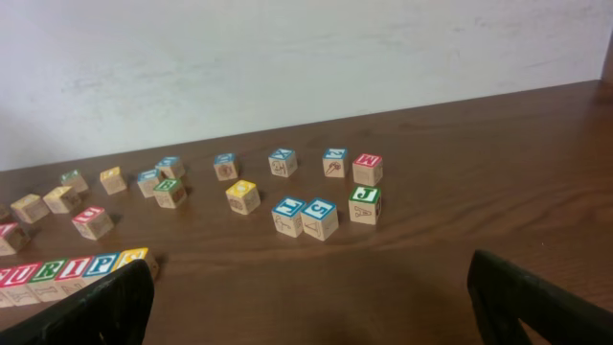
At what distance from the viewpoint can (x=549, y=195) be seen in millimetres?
342

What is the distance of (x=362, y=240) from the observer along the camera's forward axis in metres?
0.329

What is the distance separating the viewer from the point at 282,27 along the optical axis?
0.537 metres

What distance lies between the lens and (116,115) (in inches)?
23.93

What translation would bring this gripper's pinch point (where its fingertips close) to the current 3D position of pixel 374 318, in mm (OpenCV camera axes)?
(58, 86, 159)

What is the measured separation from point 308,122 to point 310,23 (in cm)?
18.1

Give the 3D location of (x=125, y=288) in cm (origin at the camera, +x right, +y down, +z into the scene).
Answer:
(-4.6, 3.1, 8.1)

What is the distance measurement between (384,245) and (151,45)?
0.514 meters

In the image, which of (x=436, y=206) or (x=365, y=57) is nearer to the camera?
(x=436, y=206)

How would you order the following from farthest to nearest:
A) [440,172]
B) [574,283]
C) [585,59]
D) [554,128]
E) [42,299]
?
[585,59]
[554,128]
[440,172]
[42,299]
[574,283]

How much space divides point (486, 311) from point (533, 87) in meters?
0.677

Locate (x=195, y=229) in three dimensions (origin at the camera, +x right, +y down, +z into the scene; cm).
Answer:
(-13.5, 7.4, 39.1)

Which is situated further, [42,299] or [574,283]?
[42,299]

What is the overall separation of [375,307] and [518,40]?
56.5 cm

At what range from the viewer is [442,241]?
310 millimetres

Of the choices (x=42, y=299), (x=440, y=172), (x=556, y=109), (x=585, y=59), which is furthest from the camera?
(x=585, y=59)

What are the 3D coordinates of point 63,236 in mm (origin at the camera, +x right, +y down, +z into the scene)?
(-329, 90, 423)

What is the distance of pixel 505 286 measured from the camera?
0.077 m

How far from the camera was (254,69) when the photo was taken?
0.571 m

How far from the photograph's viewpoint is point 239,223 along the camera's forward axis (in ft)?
1.266

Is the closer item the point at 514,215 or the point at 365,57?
the point at 514,215

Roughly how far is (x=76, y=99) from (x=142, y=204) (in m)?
0.300

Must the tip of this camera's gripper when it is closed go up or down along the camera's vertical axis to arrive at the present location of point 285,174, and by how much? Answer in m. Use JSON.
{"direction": "up", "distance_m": 0.029}

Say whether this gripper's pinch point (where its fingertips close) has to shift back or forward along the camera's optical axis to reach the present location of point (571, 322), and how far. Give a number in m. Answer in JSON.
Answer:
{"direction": "back", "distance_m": 0.035}

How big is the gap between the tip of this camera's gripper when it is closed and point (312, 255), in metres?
0.235

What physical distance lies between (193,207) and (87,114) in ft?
1.179

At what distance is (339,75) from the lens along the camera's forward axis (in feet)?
1.905
